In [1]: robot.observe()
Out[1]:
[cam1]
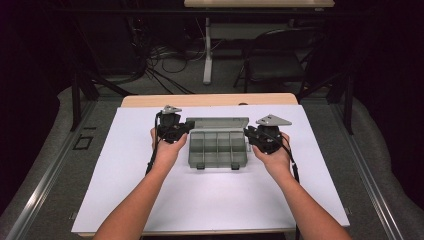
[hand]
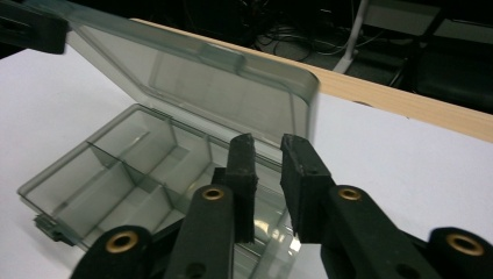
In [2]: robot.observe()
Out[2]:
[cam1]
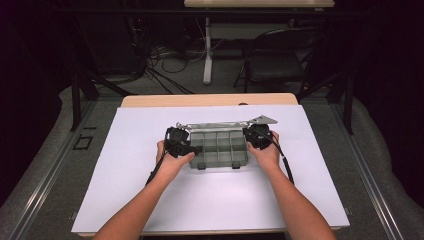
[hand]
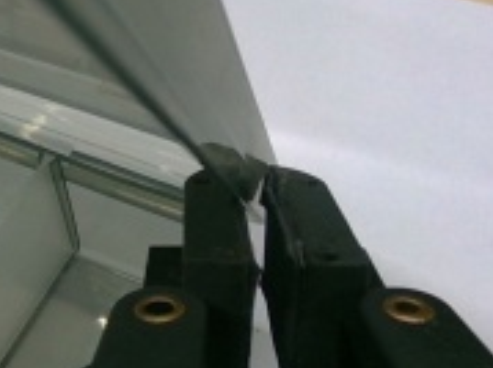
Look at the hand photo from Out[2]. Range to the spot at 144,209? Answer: 0.133 meters
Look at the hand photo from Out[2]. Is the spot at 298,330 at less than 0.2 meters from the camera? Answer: yes
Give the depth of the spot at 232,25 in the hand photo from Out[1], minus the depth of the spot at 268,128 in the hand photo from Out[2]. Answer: 1.314 meters
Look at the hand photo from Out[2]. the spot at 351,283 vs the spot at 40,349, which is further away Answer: the spot at 40,349
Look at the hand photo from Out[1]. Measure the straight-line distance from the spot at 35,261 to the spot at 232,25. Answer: 1.532 meters
